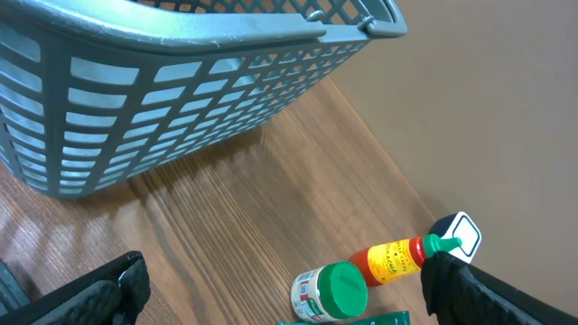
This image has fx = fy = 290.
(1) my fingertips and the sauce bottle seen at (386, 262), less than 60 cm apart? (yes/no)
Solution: Yes.
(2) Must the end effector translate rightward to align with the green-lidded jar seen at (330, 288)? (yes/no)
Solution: Yes.
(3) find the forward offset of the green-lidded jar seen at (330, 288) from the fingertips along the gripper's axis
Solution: 17.5 cm.
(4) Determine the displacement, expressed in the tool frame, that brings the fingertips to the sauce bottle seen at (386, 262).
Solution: Right: 14.5 cm, down: 25.7 cm, forward: 26.1 cm.
